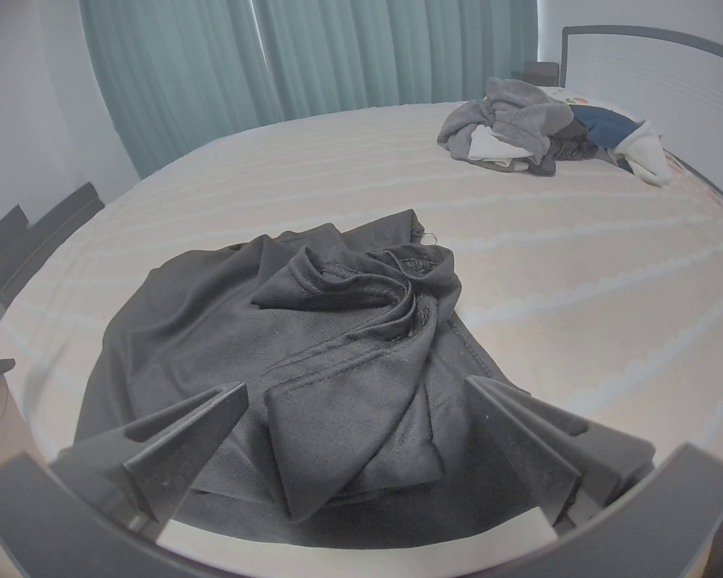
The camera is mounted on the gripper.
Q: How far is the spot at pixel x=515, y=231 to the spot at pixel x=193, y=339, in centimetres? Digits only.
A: 29.2
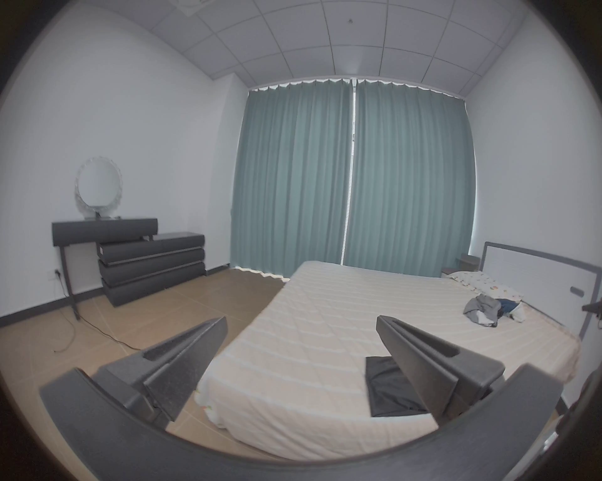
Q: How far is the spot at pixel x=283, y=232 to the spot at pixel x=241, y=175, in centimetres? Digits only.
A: 104.3
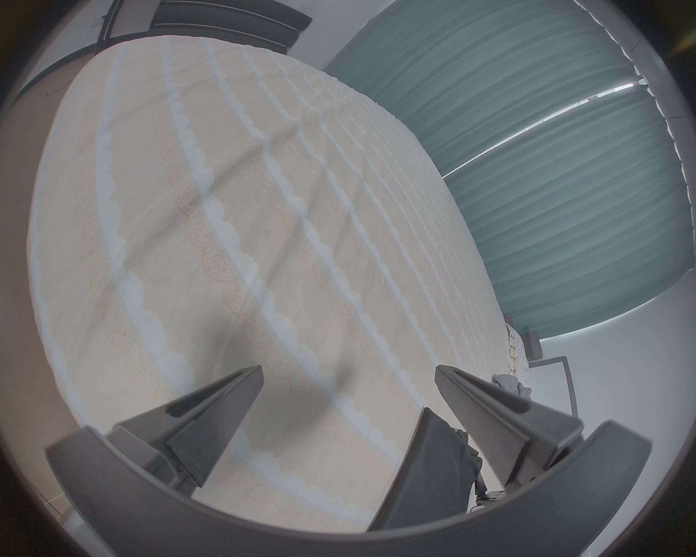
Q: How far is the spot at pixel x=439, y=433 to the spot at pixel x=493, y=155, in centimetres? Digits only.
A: 163.5
